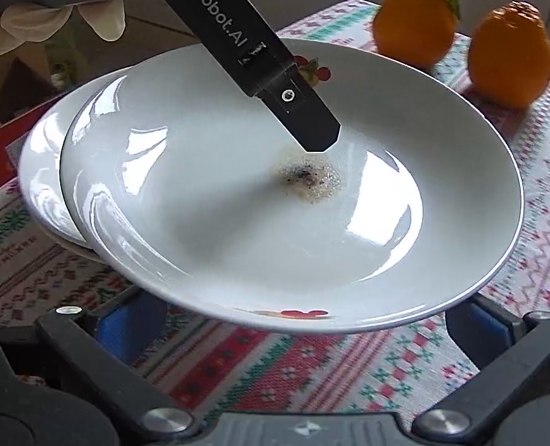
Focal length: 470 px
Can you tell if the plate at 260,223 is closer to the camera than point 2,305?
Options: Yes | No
Yes
